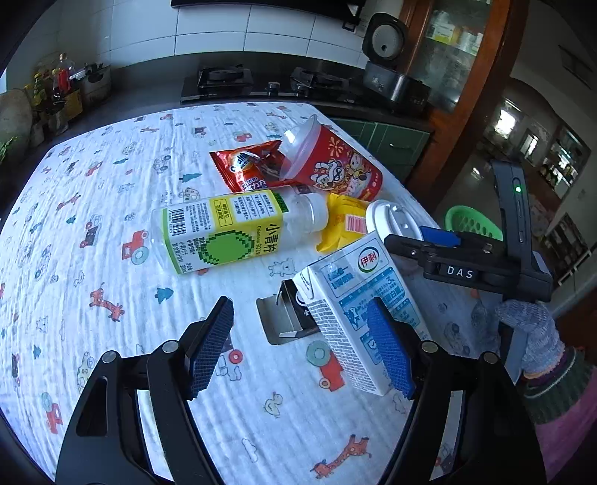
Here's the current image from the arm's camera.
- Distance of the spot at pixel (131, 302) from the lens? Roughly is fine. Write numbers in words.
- Sixteen centimetres.
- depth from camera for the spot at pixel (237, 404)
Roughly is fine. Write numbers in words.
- Thirteen centimetres.
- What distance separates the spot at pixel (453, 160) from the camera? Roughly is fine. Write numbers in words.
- Ninety-seven centimetres.
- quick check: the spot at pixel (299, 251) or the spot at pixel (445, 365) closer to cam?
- The spot at pixel (445, 365).
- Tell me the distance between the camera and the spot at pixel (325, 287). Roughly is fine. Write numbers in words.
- Fourteen centimetres.
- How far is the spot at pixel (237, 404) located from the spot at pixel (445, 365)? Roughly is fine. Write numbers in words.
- Fourteen centimetres.
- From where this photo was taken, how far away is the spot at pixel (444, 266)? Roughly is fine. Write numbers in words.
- Fifteen centimetres.
